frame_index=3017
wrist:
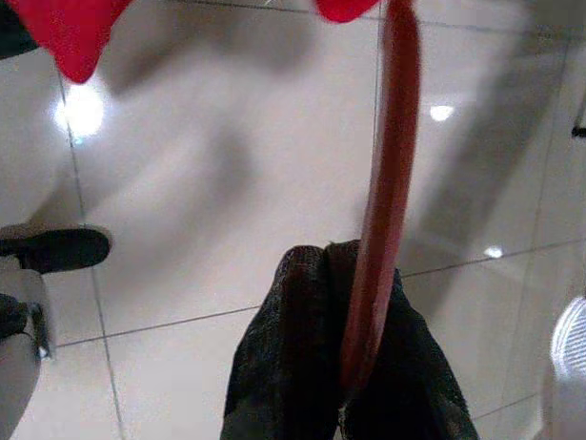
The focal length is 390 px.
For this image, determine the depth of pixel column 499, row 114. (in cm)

Somewhere near 89.0 cm.

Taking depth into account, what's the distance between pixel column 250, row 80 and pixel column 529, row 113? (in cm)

I'd say 69.8 cm.

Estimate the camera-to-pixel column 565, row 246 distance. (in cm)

104.7 cm or so.

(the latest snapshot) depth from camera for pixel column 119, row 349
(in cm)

Roughly 65.9 cm.

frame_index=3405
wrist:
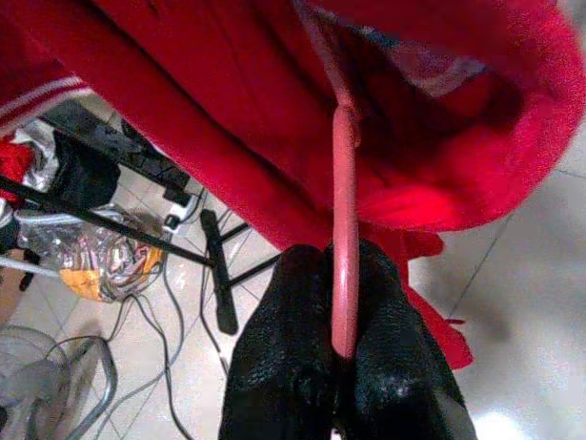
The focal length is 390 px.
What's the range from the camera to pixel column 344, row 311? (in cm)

It's roughly 6.3 cm from the lens.

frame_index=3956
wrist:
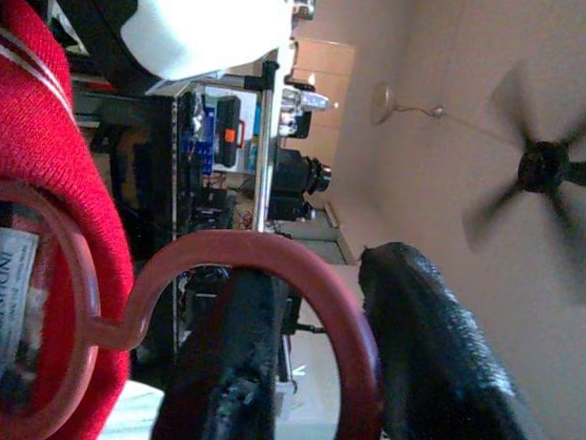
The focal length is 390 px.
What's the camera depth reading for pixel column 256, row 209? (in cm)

Pixel column 256, row 209 sits about 72.3 cm away.

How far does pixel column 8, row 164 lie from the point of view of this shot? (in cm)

Pixel column 8, row 164 sits about 11.7 cm away.

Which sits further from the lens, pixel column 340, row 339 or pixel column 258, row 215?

Farther: pixel column 258, row 215

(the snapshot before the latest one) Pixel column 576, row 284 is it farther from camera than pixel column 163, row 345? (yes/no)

no

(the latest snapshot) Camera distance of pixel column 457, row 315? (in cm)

Roughly 6.6 cm from the viewpoint.

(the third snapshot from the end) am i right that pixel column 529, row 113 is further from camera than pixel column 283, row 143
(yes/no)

yes

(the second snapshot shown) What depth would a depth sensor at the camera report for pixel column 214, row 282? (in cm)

About 100.6 cm.

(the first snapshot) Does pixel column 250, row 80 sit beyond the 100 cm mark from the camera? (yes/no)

no

